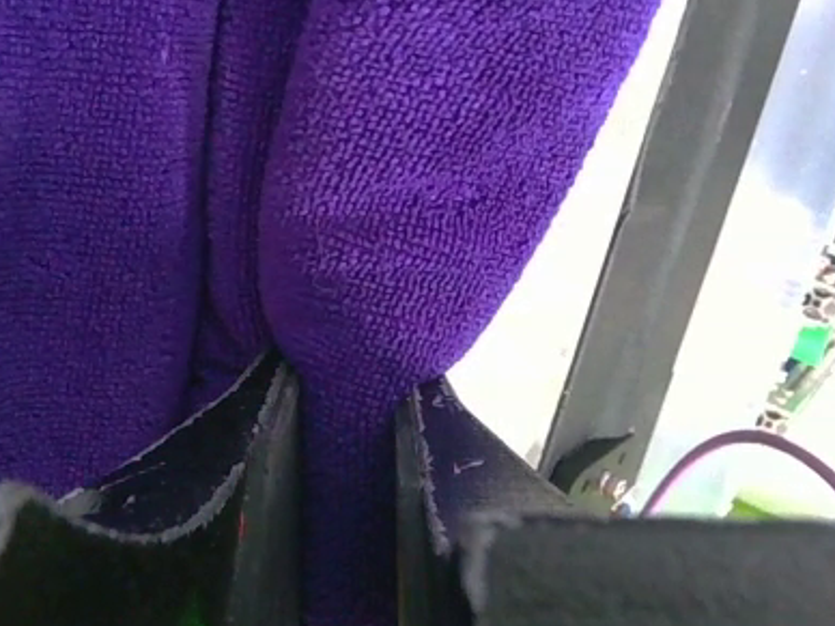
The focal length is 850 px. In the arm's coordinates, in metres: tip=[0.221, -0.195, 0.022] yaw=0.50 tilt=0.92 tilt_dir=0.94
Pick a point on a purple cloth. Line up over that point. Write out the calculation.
Purple cloth: pixel (151, 57)
Where the gripper would land: (303, 321)
Error right in the picture ≈ -0.028 m
Error up in the picture ≈ 0.057 m
Picture right, in the arm's axes = (cos(yaw), sin(yaw)) = (cos(0.50), sin(0.50)) = (0.878, 0.479)
Picture up, in the arm's axes = (-sin(yaw), cos(yaw)) = (-0.479, 0.878)
Move = error right × picture right + error up × picture up = -0.028 × (0.878, 0.479) + 0.057 × (-0.479, 0.878) = (-0.052, 0.037) m
New position = tip + move = (0.221, -0.195) + (-0.052, 0.037) = (0.169, -0.158) m
Distance to move = √((-0.052)² + 0.037²) = 0.064 m
Lined up before moving (within 0.02 m)? 0.064 ≥ 0.02, so no
